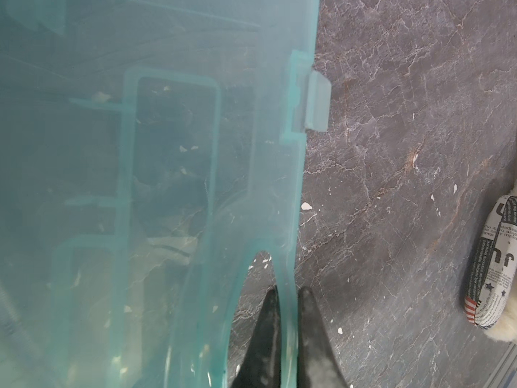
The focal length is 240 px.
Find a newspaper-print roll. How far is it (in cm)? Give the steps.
Position in the image: (502, 238)
Edges: (478, 326), (513, 196)
Span in pixels = sqrt((513 - 478)**2 + (326 - 196)**2) = 135 px
True span ~ 15.4 cm
Distance from the camera = focal length * true span / span in pixels = 240 * 15.4 / 135 = 27.4 cm
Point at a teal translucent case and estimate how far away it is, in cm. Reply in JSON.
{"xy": [133, 90], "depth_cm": 10.2}
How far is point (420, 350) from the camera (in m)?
0.265
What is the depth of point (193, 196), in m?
0.122
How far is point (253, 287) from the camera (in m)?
0.145
